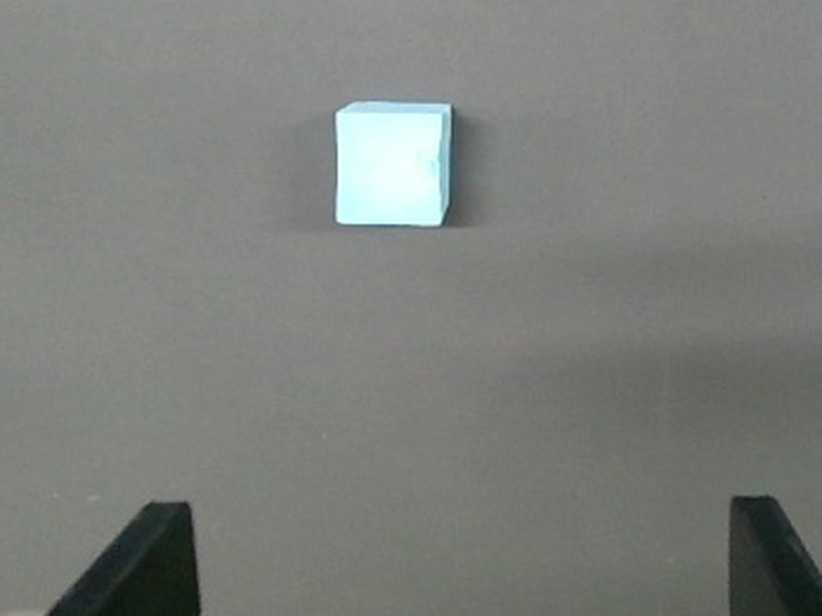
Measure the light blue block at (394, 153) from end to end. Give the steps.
Real size ≈ 6.7 cm
Edges: (394, 102), (394, 225)
Size in pixels = 225 − 102 = 123 px
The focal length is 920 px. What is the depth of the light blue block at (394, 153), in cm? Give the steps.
Depth = focal length × real size ÷ size in pixels = 920 × 6.7 ÷ 123 = 50.1 cm
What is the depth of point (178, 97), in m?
0.551
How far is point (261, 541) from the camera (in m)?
0.609
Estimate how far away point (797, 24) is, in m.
0.538
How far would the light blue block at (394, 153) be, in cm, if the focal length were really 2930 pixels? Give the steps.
Depth = focal length × real size ÷ size in pixels = 2930 × 6.7 ÷ 123 = 159.6 cm
